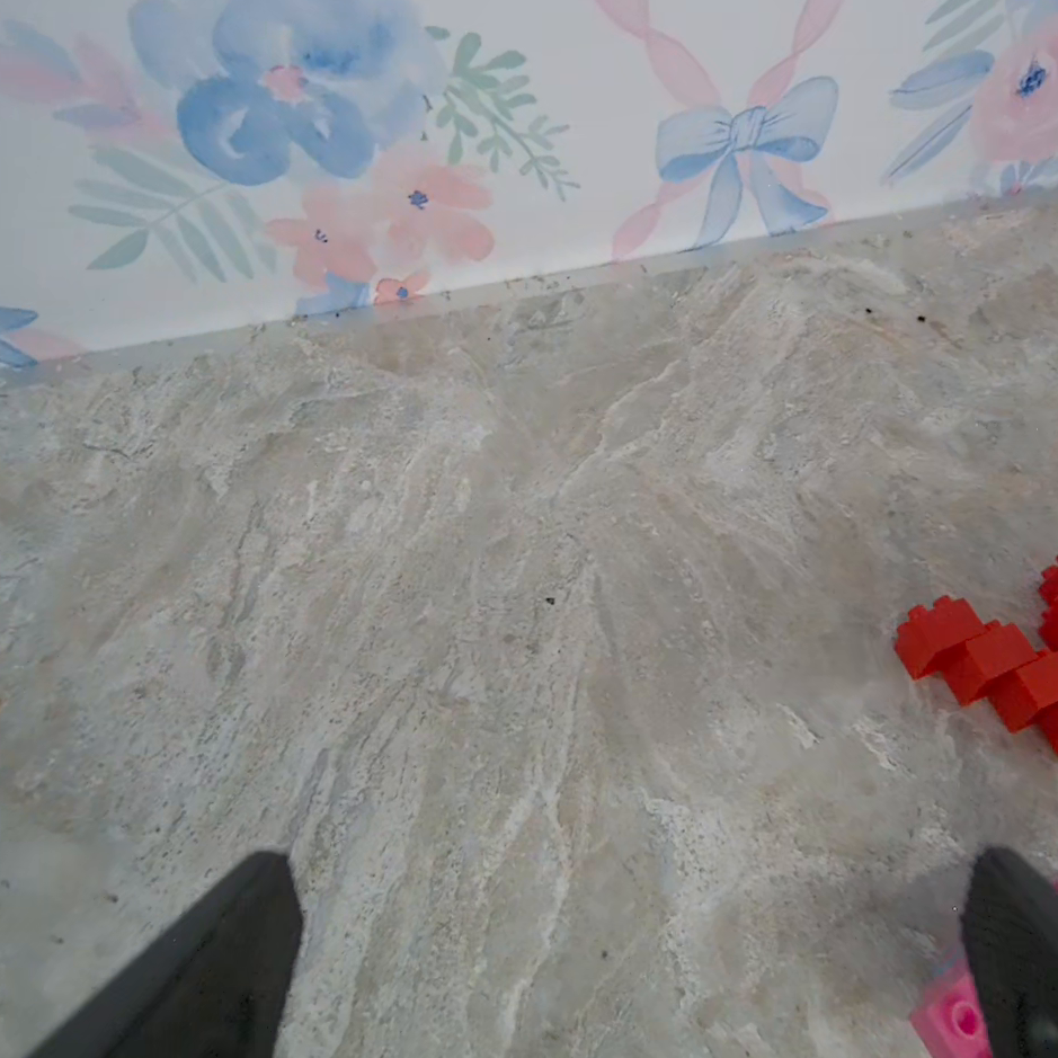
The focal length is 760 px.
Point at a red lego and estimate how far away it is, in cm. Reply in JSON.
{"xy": [939, 625], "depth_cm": 37.5}
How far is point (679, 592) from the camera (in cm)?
41.2
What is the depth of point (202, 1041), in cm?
7.4
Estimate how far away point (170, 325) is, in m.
0.51
